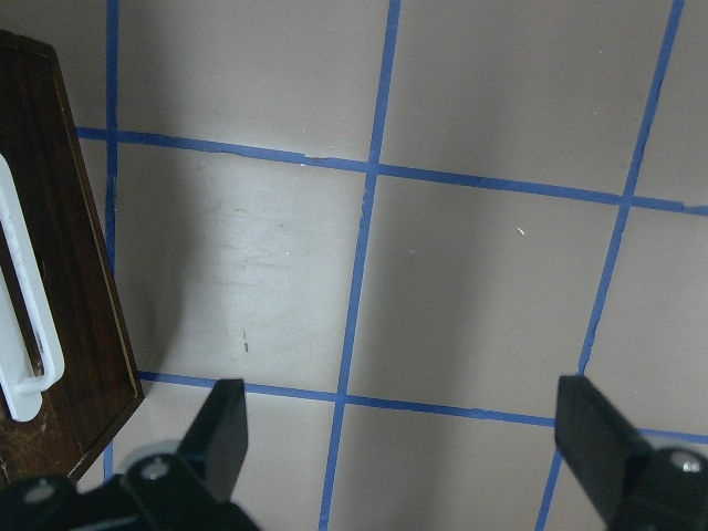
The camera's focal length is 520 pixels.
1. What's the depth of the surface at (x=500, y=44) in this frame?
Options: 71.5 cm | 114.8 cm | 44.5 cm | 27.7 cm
44.5 cm
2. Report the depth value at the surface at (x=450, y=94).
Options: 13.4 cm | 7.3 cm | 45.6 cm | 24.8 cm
45.6 cm
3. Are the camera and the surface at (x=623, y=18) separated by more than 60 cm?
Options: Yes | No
No
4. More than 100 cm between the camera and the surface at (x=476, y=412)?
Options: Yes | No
No
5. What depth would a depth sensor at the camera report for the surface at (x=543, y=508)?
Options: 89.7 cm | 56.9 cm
56.9 cm
